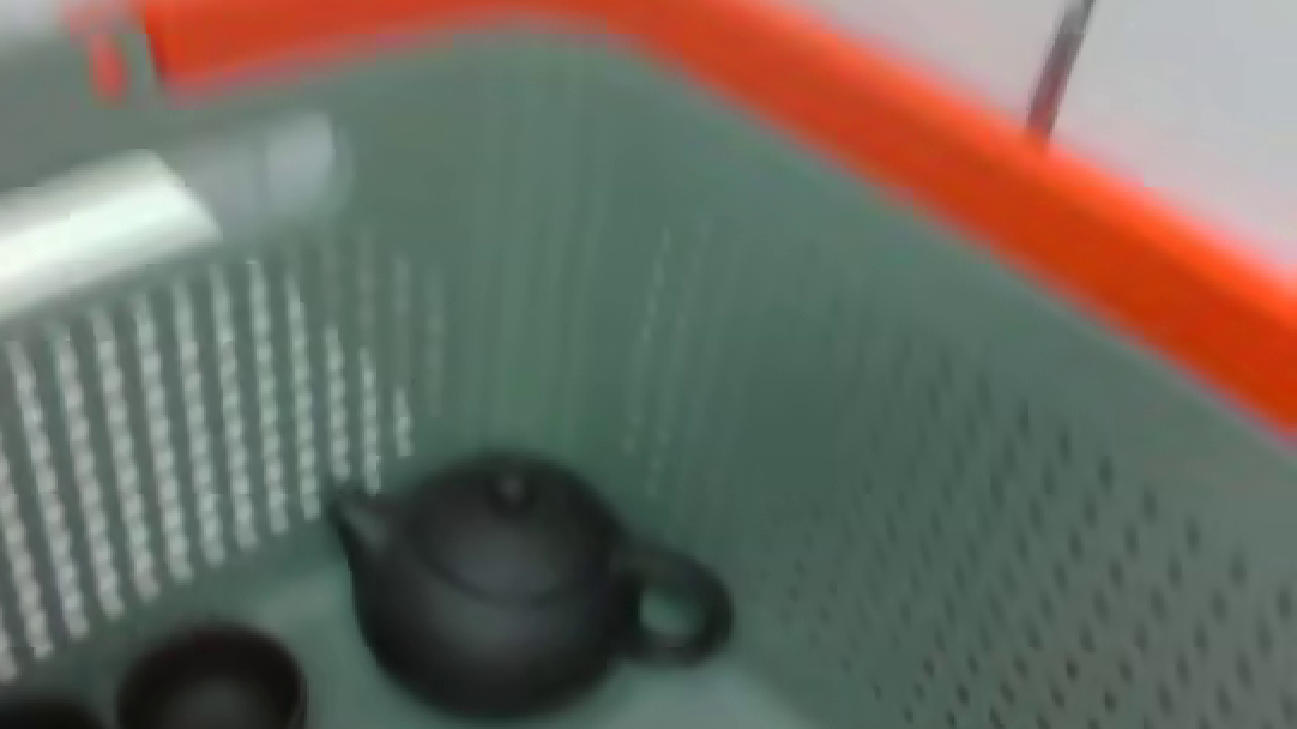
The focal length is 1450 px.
| d(the dark teapot located at <499, 583>, the black handle located at <655, 567>) | 5 centimeters. |
| the dark teapot est. width | 8 centimeters. |
| viewer distance to the dark teapot | 38 centimeters. |
